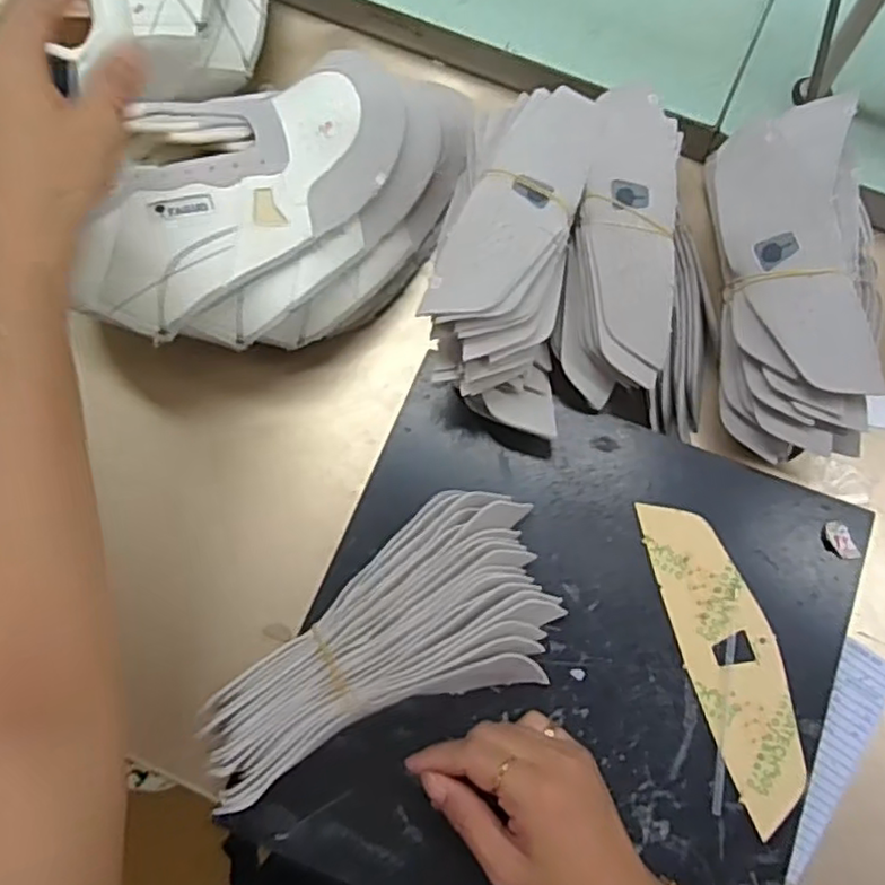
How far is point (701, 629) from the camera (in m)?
0.44
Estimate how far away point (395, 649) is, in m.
0.39
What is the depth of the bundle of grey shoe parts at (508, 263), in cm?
46.4
